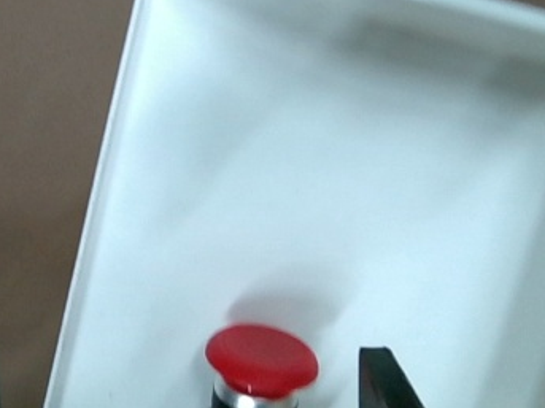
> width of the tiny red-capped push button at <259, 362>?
3.8 cm
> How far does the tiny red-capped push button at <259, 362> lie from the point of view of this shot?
19.8 cm
